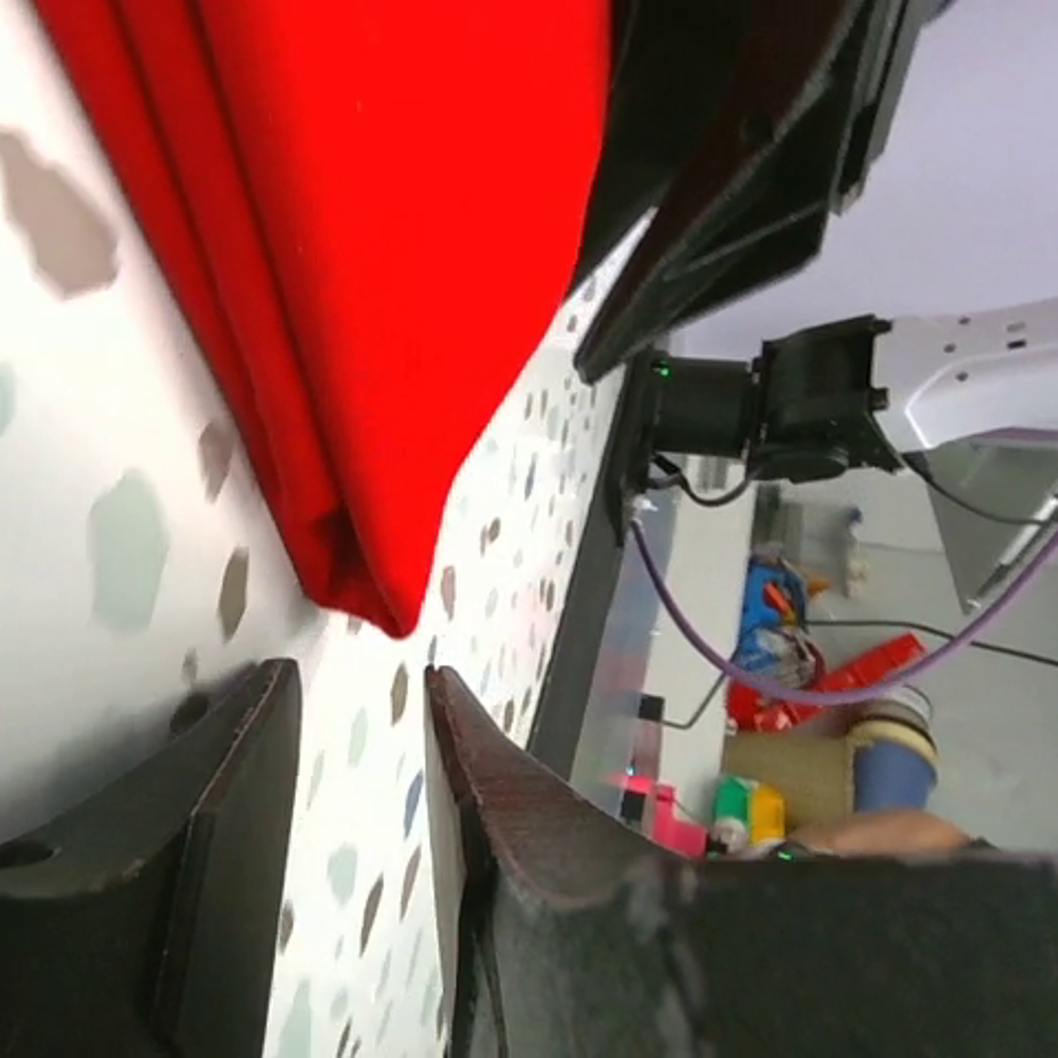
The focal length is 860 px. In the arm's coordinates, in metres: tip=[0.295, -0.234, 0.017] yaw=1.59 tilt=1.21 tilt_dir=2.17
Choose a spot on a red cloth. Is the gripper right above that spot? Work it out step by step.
Red cloth: pixel (353, 177)
Where the gripper would land: (286, 662)
Error right in the image ≈ -0.016 m (as if seen from straight overhead; perspective puts the point's pixel right of the landing spot)
Error up in the image ≈ 0.078 m
Image right, in the arm's axes = (cos(yaw), sin(yaw)) = (cos(1.59), sin(1.59)) = (-0.019, 1.000)
Image up, in the arm's axes = (-sin(yaw), cos(yaw)) = (-1.000, -0.019)
Move = error right · image right + error up · image up = -0.016 · (-0.019, 1.000) + 0.078 · (-1.000, -0.019) = (-0.078, -0.017) m
New position = tip + move = (0.295, -0.234) + (-0.078, -0.017) = (0.217, -0.251) m
Distance to move = √((-0.078)² + (-0.017)²) = 0.080 m
Lined up (within 0.02 m)? 0.080 ≥ 0.02, so no
